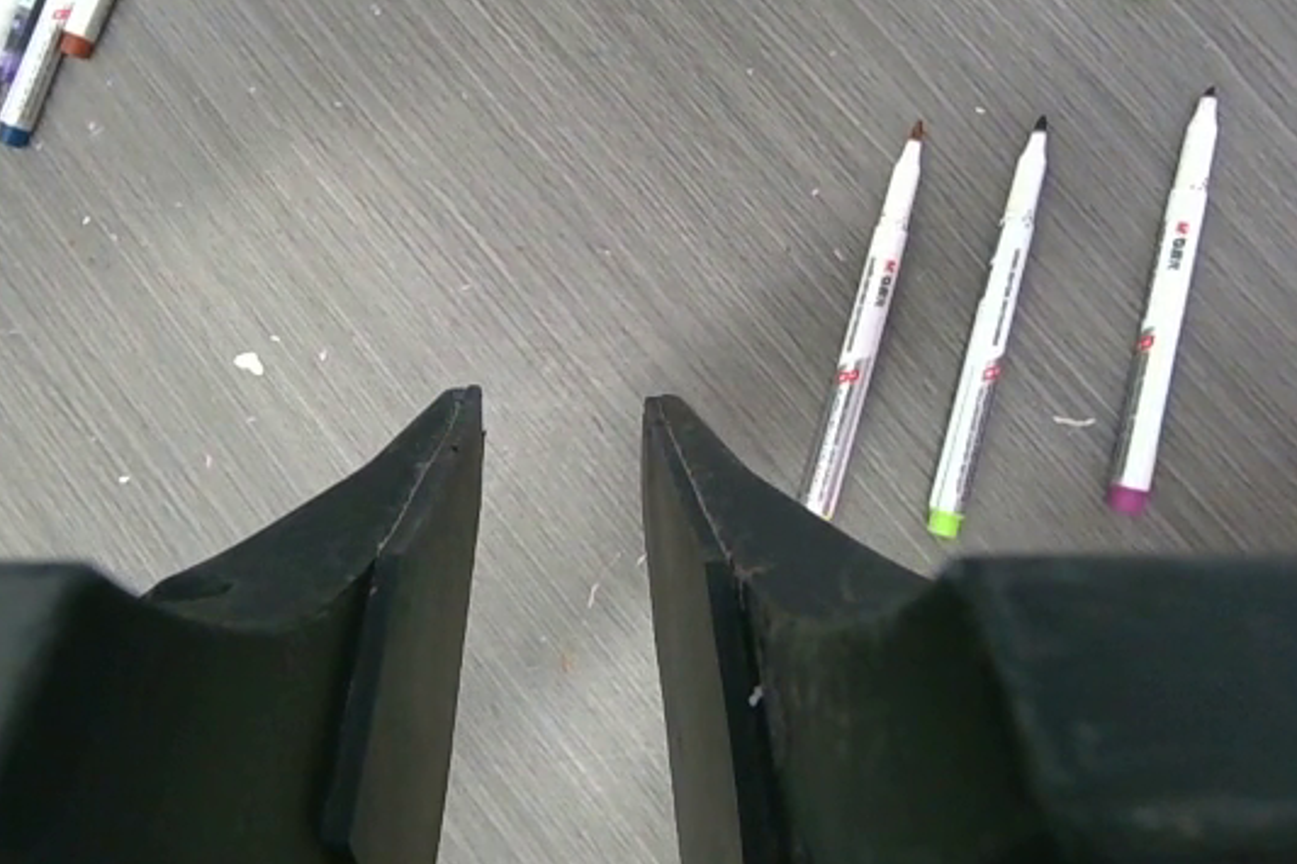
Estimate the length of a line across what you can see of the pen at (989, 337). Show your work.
Physical size ≈ 13.5 cm
Endpoints: (938, 536), (1046, 117)
Size in pixels = √((1046 − 938)² + (536 − 117)²) = 433 px
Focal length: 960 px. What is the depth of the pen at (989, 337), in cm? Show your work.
Depth = focal length × physical size / size in pixels = 960 × 13.5 / 433 = 29.9 cm
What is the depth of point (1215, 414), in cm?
29.0
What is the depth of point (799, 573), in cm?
7.7
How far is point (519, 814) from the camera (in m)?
0.31
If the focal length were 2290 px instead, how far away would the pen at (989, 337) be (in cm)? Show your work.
Depth = focal length × physical size / size in pixels = 2290 × 13.5 / 433 = 71.4 cm
